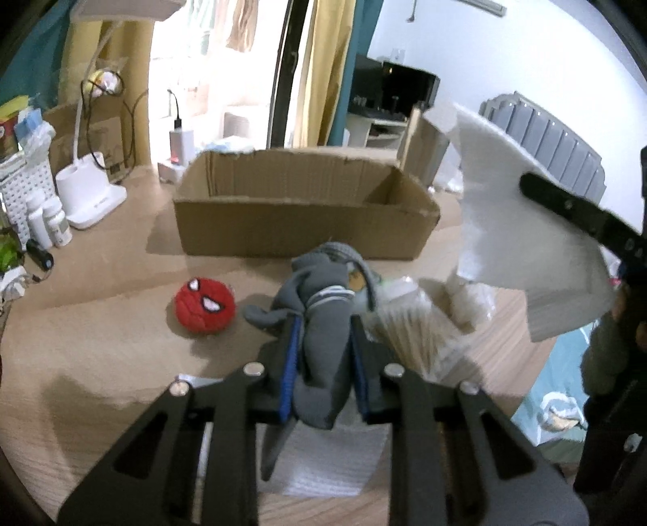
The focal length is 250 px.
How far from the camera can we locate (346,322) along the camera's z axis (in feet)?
0.37

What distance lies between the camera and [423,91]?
1.39 m

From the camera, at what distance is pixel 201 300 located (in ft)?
0.52

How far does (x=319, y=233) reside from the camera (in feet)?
0.73

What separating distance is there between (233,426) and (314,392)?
0.137ft

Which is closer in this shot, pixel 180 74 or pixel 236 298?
pixel 236 298

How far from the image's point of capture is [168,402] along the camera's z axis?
57 millimetres

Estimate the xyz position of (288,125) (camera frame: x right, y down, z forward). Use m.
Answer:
(-0.188, -0.754, 1.225)

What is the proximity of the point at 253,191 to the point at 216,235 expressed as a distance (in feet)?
0.35

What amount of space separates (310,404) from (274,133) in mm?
1365

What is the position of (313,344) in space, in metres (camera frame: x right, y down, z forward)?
(-0.004, 0.036, 0.104)

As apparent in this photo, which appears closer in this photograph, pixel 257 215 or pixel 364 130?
pixel 257 215

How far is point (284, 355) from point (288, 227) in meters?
0.14

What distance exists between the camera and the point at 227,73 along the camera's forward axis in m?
1.79

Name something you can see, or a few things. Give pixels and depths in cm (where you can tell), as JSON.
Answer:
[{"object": "red ball", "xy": [205, 304], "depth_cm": 15.7}, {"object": "open cardboard box", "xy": [302, 211], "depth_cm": 20.3}, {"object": "wooden table", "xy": [101, 344]}]

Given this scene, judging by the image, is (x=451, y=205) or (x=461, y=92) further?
(x=461, y=92)

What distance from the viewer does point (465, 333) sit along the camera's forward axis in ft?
0.68

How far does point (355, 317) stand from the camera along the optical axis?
0.12 meters
